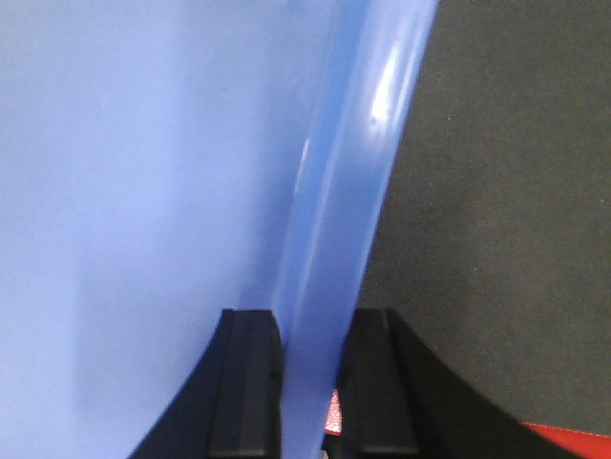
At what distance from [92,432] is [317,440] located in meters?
0.09

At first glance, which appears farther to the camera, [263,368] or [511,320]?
[511,320]

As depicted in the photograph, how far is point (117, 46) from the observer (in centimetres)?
13.9

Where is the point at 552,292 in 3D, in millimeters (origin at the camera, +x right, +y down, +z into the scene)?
(179, 57, 345)

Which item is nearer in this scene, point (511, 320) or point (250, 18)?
point (250, 18)

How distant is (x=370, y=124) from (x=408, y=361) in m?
0.05

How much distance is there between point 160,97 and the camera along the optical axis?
0.14 metres

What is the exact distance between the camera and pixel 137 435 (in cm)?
15.6

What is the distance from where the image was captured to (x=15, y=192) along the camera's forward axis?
0.14m

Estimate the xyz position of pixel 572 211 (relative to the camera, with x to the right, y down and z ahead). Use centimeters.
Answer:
(19.3, -0.1, 34.5)

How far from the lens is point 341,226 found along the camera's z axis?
0.360 ft

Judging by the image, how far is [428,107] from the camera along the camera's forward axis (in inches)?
13.80

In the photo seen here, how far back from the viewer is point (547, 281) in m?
0.35

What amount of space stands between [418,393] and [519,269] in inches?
11.94

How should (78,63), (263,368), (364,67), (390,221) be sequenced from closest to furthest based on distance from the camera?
(263,368)
(364,67)
(78,63)
(390,221)

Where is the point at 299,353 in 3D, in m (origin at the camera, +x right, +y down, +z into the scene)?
(-0.001, 0.030, 0.103)

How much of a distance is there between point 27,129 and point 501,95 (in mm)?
317

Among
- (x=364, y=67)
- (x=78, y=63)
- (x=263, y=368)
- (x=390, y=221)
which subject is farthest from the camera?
(x=390, y=221)

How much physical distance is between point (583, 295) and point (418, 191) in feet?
0.46

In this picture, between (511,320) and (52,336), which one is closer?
(52,336)

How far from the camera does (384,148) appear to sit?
106mm

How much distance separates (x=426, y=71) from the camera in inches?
14.01

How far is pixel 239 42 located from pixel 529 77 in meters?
0.29
